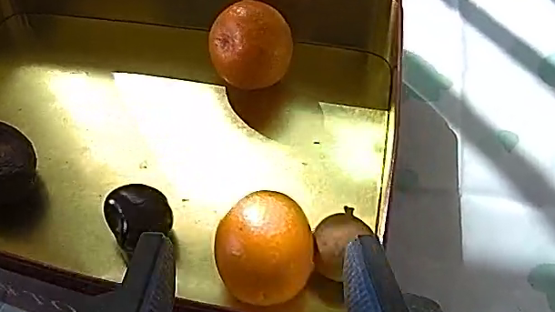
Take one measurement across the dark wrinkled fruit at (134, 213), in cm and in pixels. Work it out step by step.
Physical size ≈ 2.5 cm
Edges: (109, 227), (166, 197)
Size in pixels = √((166 − 109)² + (227 − 197)²) = 64 px
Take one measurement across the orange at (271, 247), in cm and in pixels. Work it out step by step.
Physical size ≈ 3.5 cm
Edges: (214, 247), (313, 247)
Size in pixels = 313 − 214 = 99 px
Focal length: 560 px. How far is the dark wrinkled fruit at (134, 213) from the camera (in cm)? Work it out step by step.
Distance = focal length × physical size / size in pixels = 560 × 2.5 / 64 = 21.9 cm
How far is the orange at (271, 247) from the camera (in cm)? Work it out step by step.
Distance = focal length × physical size / size in pixels = 560 × 3.5 / 99 = 19.8 cm
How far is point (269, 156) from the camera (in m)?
0.248
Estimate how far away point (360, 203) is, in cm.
23.0
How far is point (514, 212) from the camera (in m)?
0.223
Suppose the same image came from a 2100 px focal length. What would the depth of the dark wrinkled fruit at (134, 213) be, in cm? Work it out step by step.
Distance = focal length × physical size / size in pixels = 2100 × 2.5 / 64 = 82.0 cm
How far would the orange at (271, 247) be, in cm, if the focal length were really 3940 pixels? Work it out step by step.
Distance = focal length × physical size / size in pixels = 3940 × 3.5 / 99 = 139.3 cm
